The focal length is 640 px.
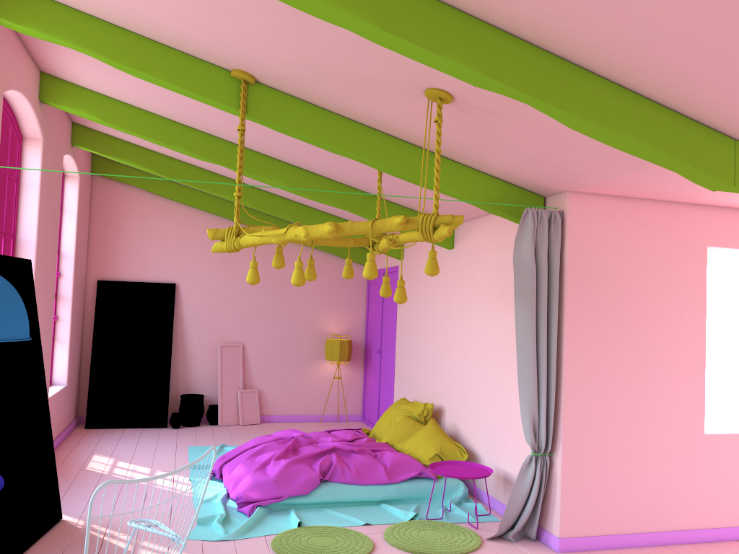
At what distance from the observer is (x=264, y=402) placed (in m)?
10.5

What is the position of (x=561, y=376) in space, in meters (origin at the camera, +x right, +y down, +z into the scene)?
(1.57, 0.76, 5.24)

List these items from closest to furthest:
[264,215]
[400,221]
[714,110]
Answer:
[714,110] → [400,221] → [264,215]

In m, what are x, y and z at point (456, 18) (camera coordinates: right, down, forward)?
(0.43, -1.33, 3.19)

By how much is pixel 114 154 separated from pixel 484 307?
202 inches

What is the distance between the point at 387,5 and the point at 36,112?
4.64 meters

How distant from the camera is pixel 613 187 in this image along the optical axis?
5081mm

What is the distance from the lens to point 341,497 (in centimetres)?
610

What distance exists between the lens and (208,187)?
8.54 metres

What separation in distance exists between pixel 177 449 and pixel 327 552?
4009 mm

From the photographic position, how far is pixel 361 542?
5112 mm

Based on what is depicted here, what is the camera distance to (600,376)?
17.4 ft

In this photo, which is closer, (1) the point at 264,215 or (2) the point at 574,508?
(2) the point at 574,508

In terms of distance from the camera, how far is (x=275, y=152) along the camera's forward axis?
6.73 metres

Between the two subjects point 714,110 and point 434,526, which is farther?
point 434,526

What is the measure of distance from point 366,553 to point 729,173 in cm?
363

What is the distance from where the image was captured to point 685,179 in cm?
470

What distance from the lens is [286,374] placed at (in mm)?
10611

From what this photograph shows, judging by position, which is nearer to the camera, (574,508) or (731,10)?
(731,10)

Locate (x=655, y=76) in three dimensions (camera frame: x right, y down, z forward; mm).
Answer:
(1458, -1062, 3261)

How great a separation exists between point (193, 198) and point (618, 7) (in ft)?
27.3

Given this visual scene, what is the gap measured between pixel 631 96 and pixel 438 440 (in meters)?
4.32

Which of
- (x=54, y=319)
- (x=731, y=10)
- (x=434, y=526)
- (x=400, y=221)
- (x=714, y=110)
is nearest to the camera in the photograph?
(x=731, y=10)
